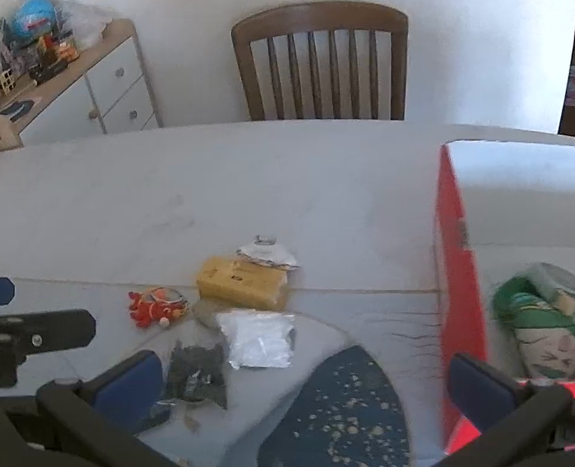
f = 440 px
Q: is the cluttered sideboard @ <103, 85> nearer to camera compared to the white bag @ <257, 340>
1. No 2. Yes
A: 1. No
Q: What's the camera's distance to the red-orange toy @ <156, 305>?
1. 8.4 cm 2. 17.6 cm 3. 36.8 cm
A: 3. 36.8 cm
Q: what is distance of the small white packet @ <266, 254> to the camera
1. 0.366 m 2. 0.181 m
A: 1. 0.366 m
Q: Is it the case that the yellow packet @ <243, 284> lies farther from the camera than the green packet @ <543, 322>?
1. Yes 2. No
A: 1. Yes
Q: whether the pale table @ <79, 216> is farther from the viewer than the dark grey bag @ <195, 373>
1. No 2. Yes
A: 2. Yes
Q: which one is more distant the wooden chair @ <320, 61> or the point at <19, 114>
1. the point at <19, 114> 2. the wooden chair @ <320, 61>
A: 2. the wooden chair @ <320, 61>
